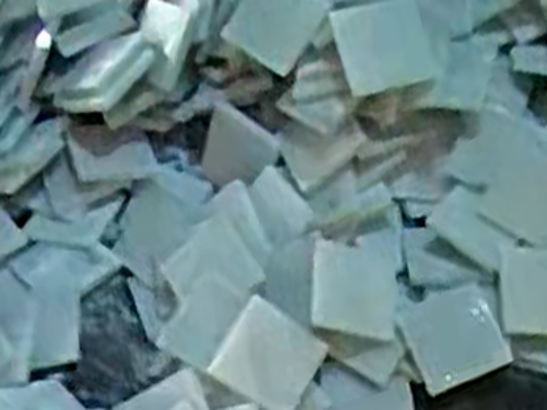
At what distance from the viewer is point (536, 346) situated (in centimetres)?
59.7

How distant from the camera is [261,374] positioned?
593mm

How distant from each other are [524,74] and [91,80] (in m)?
0.236

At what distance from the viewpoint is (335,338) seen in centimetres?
60.0

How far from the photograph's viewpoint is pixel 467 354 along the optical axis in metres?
0.598

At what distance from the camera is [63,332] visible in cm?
65.4

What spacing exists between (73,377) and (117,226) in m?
0.096

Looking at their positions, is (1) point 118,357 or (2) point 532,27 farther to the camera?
(1) point 118,357

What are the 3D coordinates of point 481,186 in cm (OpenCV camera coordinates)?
(11.1, -1.0, 60.1)

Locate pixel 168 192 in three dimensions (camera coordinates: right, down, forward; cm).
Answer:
(-6.1, -0.7, 67.5)

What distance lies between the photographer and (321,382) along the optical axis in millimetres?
599

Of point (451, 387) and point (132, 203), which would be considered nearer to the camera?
point (451, 387)

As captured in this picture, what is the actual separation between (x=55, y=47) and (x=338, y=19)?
17.0cm

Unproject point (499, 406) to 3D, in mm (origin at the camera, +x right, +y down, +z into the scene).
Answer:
(118, 105, 587)

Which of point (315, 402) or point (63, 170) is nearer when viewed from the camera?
point (315, 402)

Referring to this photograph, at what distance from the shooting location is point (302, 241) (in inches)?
23.99

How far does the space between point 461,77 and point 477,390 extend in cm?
16.5

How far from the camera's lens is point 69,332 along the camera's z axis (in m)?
0.655

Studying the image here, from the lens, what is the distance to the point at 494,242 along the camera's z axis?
620 millimetres

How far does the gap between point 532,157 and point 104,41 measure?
238mm

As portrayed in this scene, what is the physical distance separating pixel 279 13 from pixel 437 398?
0.711 feet
